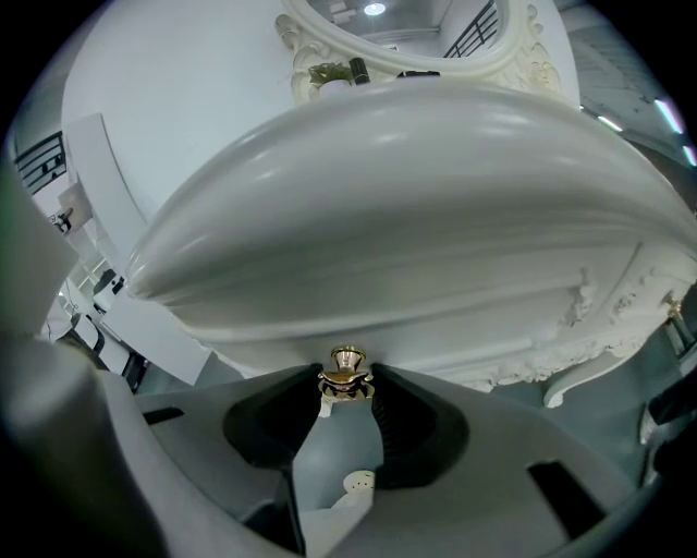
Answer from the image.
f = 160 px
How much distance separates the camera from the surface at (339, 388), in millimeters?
86 mm

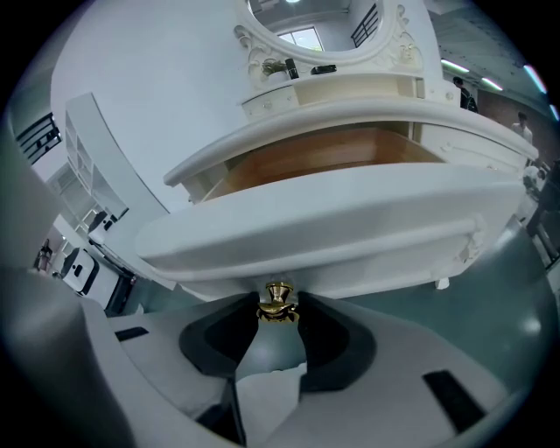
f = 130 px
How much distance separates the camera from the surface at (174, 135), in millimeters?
524 mm

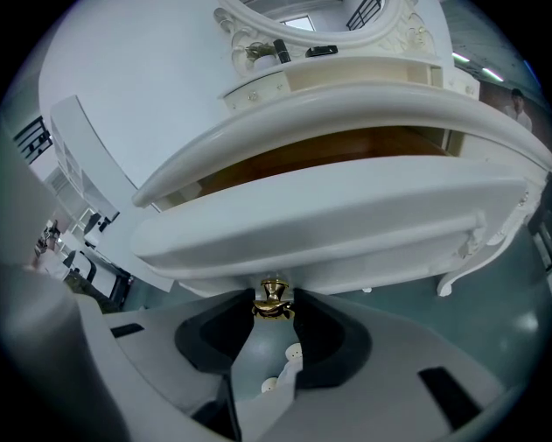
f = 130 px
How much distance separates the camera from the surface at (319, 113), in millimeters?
68 mm

